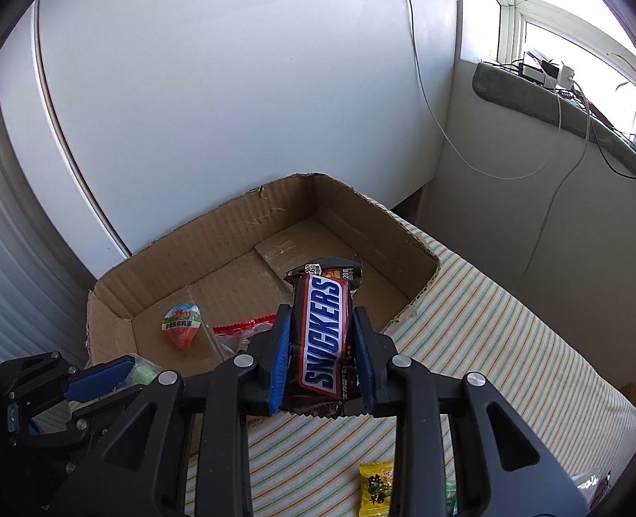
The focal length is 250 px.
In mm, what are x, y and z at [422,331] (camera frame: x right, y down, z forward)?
(88, 61, 192)

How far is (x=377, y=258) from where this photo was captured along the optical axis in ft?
0.74

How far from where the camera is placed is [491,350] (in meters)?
0.17

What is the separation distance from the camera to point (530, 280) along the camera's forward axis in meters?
0.44

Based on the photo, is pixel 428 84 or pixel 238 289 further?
pixel 428 84

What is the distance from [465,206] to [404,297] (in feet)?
1.46

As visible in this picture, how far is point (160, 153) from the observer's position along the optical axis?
158 mm

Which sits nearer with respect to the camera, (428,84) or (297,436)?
(297,436)

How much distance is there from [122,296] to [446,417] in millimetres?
303

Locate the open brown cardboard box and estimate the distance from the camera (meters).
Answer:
(219, 253), 0.234 meters

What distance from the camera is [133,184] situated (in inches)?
6.11

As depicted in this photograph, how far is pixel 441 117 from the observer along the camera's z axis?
0.42m

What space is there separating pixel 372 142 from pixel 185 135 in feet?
0.84

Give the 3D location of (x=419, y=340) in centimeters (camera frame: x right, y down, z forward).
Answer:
(8.3, 6.7, 18.7)

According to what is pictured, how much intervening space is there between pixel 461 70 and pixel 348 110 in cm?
33.3

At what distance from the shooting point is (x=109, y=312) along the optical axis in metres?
0.17

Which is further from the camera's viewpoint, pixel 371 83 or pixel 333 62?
pixel 371 83

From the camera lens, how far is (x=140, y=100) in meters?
0.12
